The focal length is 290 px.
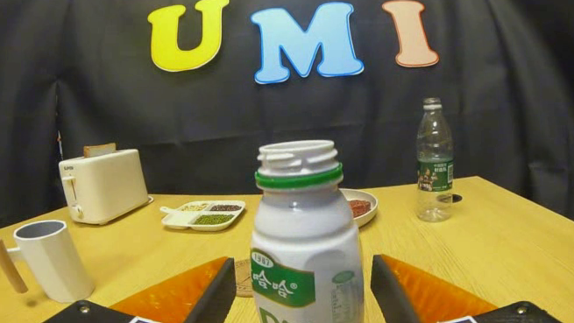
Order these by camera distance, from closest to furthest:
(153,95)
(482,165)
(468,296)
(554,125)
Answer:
(468,296) < (554,125) < (482,165) < (153,95)

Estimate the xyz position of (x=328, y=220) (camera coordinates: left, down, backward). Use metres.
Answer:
(-0.017, 0.028, -0.115)

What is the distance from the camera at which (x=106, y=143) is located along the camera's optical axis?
997 mm

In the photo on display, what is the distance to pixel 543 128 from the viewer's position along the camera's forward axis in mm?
595

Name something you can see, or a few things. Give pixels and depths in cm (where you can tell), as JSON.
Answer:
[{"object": "table", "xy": [528, 259], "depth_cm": 23.6}, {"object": "bottle", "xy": [308, 277], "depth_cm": 11.0}, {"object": "cup", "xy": [52, 259]}]

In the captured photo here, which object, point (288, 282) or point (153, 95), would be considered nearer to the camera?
point (288, 282)

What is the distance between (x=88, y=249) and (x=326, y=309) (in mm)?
500

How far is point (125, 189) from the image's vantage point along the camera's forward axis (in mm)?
657

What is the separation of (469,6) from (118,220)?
1311mm

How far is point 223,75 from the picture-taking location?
90.3 centimetres

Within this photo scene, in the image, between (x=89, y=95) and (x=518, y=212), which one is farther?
(x=89, y=95)

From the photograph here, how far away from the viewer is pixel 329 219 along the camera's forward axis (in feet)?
0.376

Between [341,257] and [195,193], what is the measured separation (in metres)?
0.926

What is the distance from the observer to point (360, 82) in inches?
33.16

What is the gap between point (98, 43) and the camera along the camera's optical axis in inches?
37.53

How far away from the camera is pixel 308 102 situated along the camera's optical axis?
87.4cm

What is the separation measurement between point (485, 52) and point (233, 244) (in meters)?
0.978

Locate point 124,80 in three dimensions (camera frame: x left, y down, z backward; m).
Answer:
(0.642, -0.350, -0.958)
